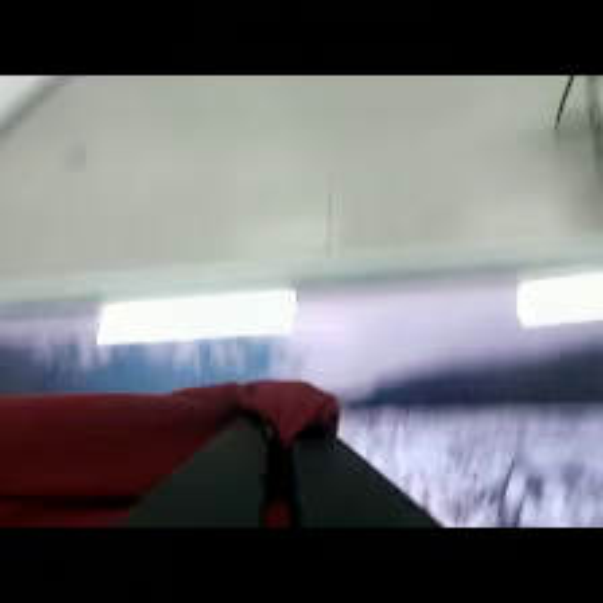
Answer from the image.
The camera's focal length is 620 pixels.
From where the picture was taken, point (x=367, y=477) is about 11.7 cm away.
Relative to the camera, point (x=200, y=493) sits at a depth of 10.6 cm.
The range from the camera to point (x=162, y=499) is 10.4 cm.
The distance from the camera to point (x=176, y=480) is 11.0 cm.
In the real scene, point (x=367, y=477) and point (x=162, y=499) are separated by 3.9 cm, point to point.
